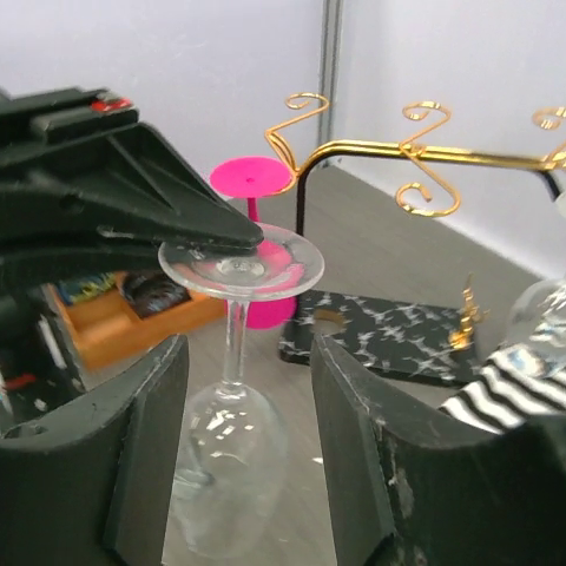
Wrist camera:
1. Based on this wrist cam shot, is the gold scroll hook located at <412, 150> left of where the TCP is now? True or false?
False.
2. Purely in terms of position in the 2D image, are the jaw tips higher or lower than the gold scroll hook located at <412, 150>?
In the 2D image, the jaw tips appear lower than the gold scroll hook located at <412, 150>.
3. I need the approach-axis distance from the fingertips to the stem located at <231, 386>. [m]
About 0.028 m along the axis.
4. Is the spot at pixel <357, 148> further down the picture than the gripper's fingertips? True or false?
False.
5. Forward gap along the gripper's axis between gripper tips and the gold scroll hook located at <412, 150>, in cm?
33.5 cm in the pointing direction.
